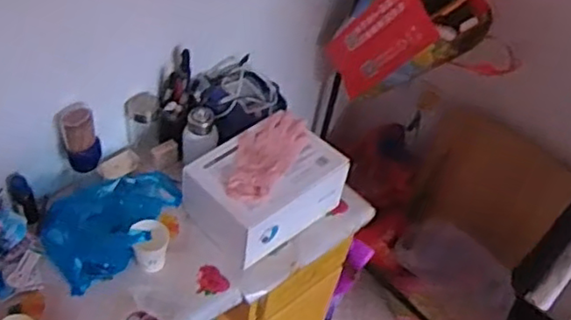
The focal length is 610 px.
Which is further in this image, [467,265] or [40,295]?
[467,265]

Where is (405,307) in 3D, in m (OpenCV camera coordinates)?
(0.319, 0.404, 1.738)

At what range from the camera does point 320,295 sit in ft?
4.51

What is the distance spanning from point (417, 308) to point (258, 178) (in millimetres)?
810

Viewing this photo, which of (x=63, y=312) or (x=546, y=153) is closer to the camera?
(x=63, y=312)

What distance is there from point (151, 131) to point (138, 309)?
0.37m

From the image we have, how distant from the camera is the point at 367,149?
1714 millimetres

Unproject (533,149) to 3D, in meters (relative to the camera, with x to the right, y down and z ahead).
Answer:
(0.580, -0.018, 1.629)

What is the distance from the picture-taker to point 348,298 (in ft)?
5.69

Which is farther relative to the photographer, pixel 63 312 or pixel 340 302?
pixel 340 302

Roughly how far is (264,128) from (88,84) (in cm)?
34.1

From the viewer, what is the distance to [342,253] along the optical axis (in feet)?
4.21

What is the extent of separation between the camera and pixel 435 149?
1.70m

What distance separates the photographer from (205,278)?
3.553 feet

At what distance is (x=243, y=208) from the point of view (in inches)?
41.34

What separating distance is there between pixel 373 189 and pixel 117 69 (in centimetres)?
82.3

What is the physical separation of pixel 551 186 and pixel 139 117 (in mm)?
1016

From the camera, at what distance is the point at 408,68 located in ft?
4.62

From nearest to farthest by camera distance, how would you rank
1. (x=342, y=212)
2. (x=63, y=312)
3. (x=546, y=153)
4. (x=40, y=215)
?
1. (x=63, y=312)
2. (x=40, y=215)
3. (x=342, y=212)
4. (x=546, y=153)

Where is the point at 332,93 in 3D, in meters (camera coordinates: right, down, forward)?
(0.114, -0.172, 1.675)

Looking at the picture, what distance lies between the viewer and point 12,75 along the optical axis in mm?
947

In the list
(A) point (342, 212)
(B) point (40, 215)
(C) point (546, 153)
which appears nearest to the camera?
(B) point (40, 215)

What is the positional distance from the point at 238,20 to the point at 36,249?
2.301ft
